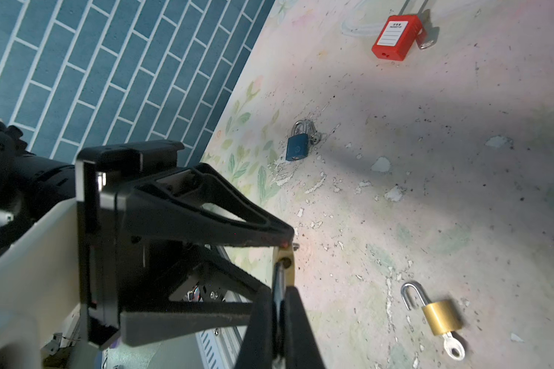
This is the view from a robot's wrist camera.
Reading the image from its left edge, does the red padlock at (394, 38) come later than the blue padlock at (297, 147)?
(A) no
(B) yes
(B)
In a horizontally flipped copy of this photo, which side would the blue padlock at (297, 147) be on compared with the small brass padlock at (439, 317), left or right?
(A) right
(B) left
(A)
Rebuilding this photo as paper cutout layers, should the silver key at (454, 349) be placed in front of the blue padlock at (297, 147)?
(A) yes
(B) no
(A)
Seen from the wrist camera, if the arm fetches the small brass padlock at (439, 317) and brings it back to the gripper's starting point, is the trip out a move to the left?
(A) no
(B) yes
(A)
